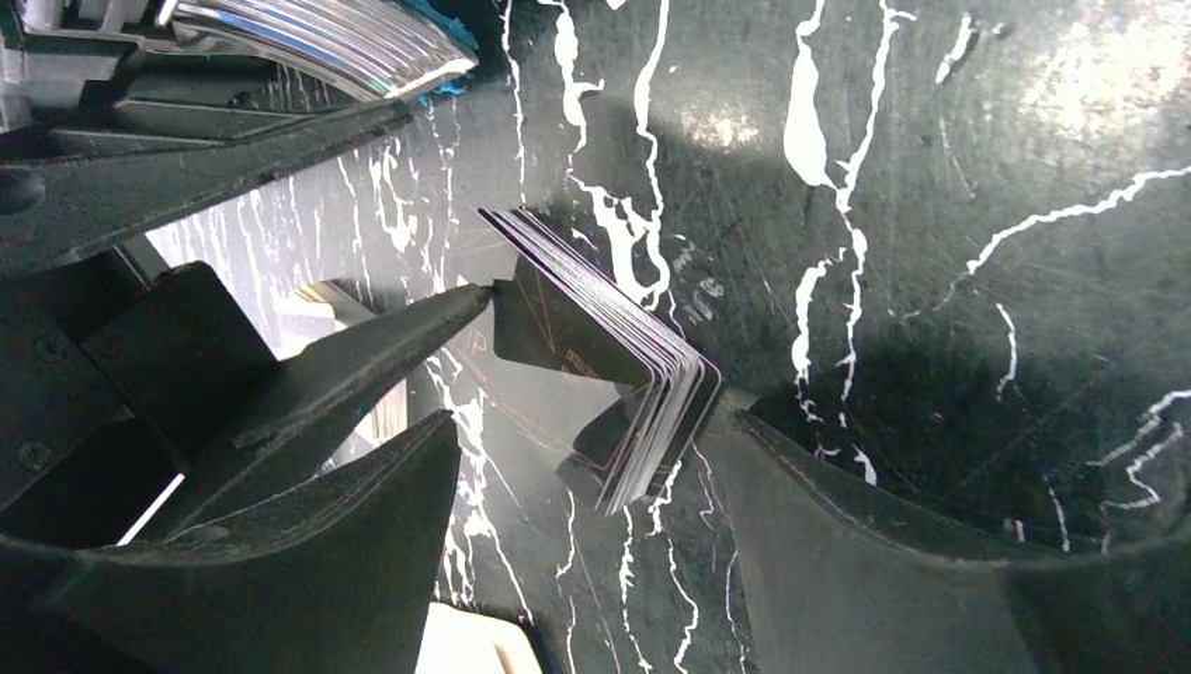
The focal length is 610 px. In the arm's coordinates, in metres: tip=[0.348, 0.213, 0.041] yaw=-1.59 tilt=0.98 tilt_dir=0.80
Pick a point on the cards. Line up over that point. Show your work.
Cards: pixel (590, 330)
Spot straight below the gripper: (620, 409)
Error right in the image ≈ -0.009 m
Error up in the image ≈ 0.019 m
Image right, in the arm's axes = (cos(yaw), sin(yaw)) = (cos(-1.59), sin(-1.59)) = (-0.019, -1.000)
Image up, in the arm's axes = (-sin(yaw), cos(yaw)) = (1.000, -0.019)
Move = error right × image right + error up × image up = -0.009 × (-0.019, -1.000) + 0.019 × (1.000, -0.019) = (0.019, 0.009) m
New position = tip + move = (0.348, 0.213) + (0.019, 0.009) = (0.367, 0.222) m
Distance to move = √(0.019² + 0.009²) = 0.021 m
Lined up already (within 0.02 m)? 0.021 ≥ 0.02, so no
